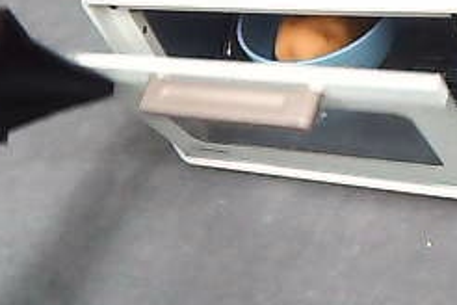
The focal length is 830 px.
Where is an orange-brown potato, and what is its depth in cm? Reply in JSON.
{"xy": [303, 34], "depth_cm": 56.2}
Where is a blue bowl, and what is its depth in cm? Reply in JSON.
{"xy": [370, 47], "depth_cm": 55.2}
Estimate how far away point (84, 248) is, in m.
0.75
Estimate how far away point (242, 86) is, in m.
0.56
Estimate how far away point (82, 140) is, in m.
0.84
